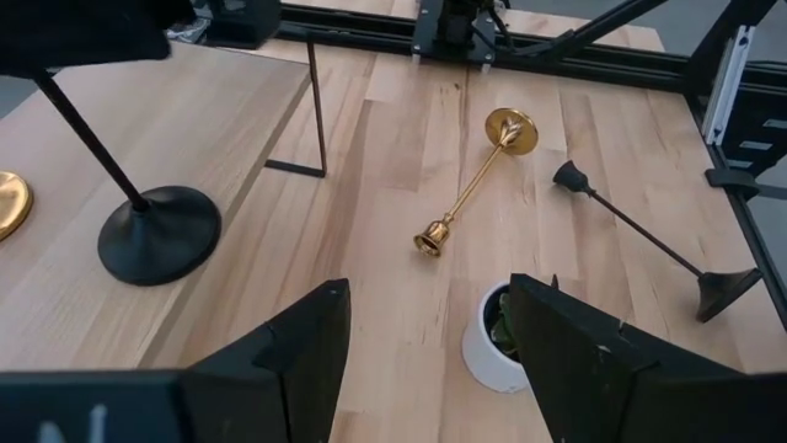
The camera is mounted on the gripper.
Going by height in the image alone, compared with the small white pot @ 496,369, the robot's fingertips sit higher.
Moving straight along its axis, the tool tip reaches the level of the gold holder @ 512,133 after 38.3 cm.
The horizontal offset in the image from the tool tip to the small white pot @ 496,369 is 6.7 cm to the right.
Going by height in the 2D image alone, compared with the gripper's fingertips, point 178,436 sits lower.
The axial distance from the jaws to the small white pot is 15.7 cm.
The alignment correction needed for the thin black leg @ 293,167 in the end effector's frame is 13.4 cm to the left and 4.2 cm down.
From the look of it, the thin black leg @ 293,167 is 47.0 cm from the camera.
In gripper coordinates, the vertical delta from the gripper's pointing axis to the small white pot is 15.7 cm down.
